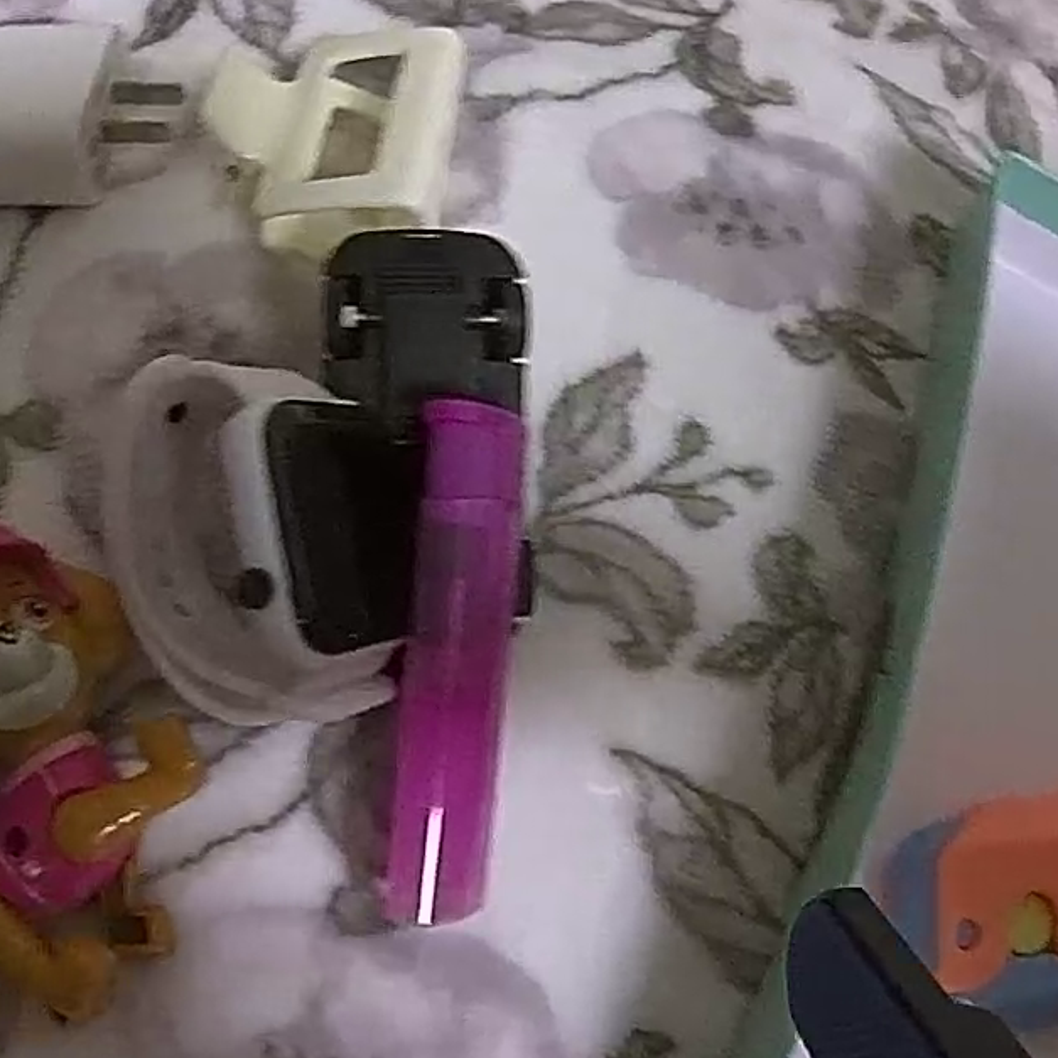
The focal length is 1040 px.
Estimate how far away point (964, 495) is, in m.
0.188
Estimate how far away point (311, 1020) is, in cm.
16.1
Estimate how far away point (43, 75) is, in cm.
18.9
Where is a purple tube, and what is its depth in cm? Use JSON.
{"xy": [451, 660], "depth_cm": 15.3}
